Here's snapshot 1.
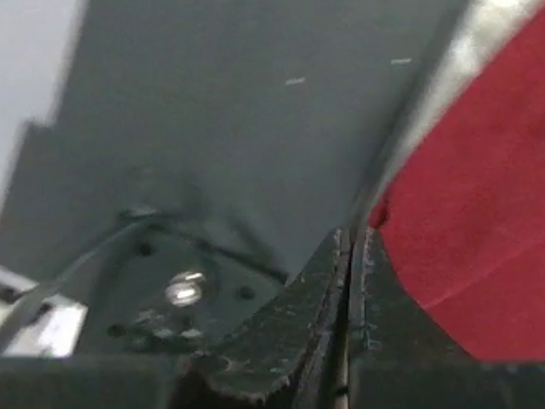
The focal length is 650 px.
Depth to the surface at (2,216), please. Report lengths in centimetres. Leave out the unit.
27.0
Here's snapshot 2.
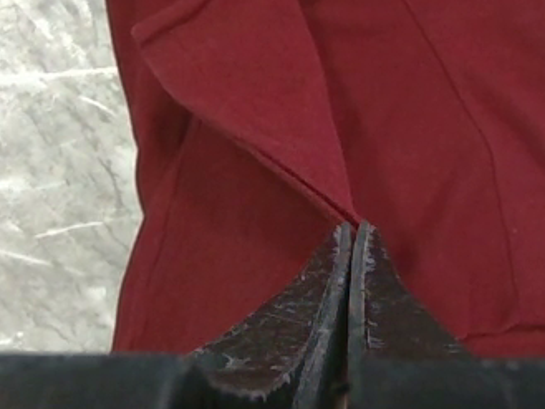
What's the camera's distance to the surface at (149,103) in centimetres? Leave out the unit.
33.5
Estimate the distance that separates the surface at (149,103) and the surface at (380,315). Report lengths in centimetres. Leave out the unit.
26.3
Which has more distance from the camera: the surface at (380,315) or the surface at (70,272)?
surface at (70,272)
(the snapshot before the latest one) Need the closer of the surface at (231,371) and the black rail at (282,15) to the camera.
surface at (231,371)
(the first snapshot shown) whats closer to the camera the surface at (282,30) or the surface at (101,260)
surface at (282,30)
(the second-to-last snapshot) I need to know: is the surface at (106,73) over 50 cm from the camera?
No
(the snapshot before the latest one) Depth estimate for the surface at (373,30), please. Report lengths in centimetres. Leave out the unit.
21.0
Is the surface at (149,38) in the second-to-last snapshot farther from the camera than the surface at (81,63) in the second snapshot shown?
No
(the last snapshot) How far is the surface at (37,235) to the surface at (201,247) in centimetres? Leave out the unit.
7.9
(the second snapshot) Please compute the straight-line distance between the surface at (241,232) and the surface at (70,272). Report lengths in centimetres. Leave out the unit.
8.5
